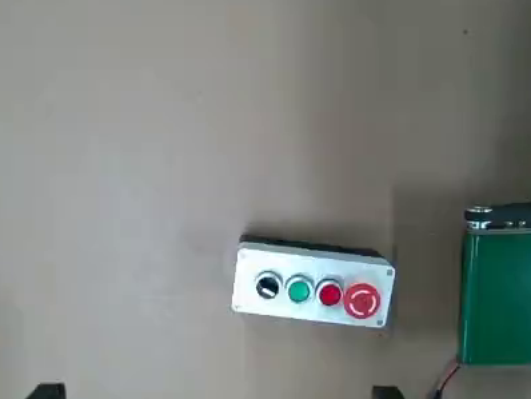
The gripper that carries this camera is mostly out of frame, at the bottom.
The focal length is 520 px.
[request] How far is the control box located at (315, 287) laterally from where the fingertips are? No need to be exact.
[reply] right by 71 mm
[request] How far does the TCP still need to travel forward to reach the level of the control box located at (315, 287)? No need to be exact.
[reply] 394 mm
